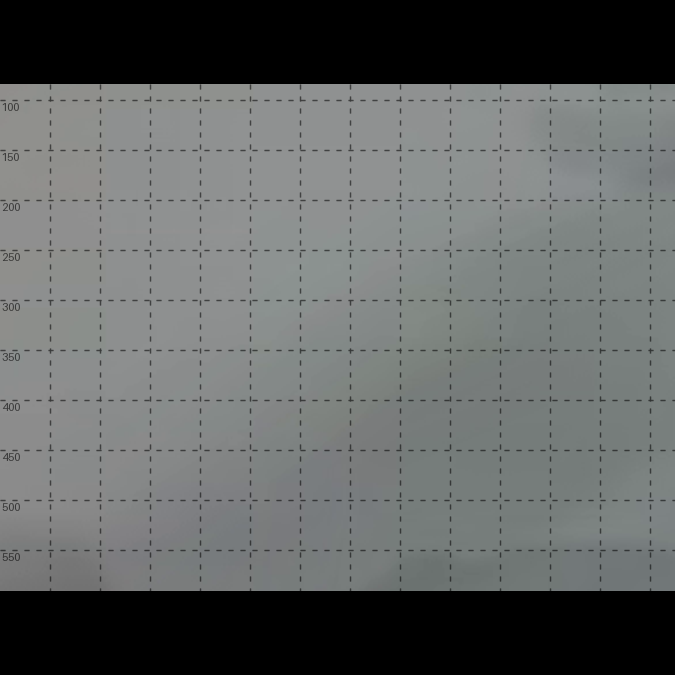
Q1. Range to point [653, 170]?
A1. 14.3 inches

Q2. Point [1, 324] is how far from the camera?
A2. 11.4 inches

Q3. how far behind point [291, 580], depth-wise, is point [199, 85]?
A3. 2.6 inches

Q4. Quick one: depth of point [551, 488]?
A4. 11.9 inches

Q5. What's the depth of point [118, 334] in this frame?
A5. 11.7 inches

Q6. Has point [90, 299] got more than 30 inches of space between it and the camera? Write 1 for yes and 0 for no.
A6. 0

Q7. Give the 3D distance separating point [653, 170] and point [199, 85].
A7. 4.6 inches

